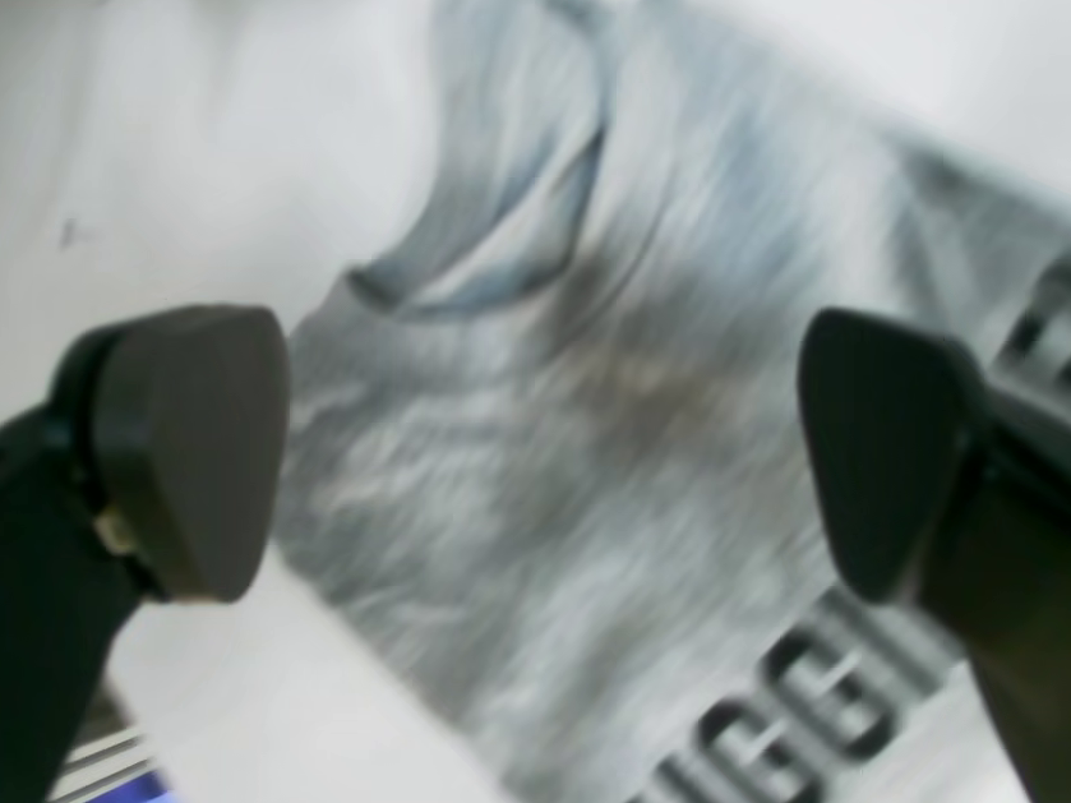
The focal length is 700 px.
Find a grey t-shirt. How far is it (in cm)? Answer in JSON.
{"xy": [549, 517], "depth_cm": 24.2}
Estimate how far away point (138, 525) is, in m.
0.07
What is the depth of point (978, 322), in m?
0.23
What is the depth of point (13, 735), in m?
0.06
